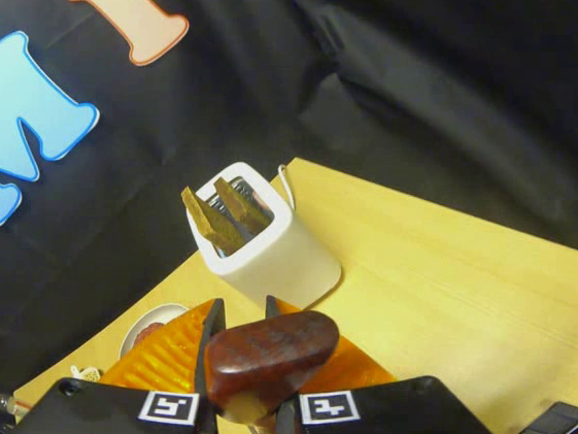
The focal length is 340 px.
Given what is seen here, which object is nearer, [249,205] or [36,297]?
[249,205]

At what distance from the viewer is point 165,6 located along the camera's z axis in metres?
0.586

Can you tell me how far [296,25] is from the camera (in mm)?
740

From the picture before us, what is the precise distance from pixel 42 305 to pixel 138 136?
20.40 inches

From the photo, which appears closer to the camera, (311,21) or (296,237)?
(296,237)

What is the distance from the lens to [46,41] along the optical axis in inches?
17.92

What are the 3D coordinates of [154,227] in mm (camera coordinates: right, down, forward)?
(-304, 34, 711)

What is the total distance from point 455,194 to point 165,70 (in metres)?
0.846

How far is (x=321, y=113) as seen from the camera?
0.878m

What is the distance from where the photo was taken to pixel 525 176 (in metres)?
0.670

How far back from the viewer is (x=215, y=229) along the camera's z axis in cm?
35.7

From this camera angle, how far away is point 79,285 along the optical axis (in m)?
0.643

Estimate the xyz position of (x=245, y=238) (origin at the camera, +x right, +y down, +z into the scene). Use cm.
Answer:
(-5.1, 3.0, 39.8)

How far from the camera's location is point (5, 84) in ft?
1.407

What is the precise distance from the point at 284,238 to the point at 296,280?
0.072 metres

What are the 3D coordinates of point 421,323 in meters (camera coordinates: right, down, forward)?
(0.155, 0.143, 0.346)

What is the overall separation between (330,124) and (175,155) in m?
0.442

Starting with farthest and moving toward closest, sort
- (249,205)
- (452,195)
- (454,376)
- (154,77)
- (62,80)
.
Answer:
(452,195) > (154,77) > (62,80) > (249,205) > (454,376)

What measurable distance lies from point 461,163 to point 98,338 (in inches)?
39.66

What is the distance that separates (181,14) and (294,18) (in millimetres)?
301

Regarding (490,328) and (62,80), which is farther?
(62,80)

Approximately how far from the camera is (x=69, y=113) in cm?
53.4

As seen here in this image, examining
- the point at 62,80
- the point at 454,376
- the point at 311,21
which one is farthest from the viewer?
the point at 311,21
